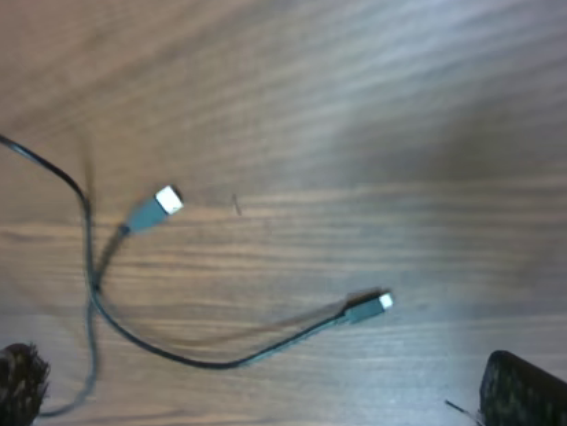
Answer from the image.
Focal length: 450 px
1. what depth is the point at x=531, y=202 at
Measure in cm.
approximately 23.1 centimetres
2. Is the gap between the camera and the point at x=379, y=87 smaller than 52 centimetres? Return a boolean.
true
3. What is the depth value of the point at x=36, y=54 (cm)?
approximately 30.8 centimetres
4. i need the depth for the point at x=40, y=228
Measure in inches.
approximately 13.9 inches
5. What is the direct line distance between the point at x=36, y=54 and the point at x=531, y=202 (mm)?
approximately 330 millimetres
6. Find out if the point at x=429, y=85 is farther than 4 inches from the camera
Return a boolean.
true
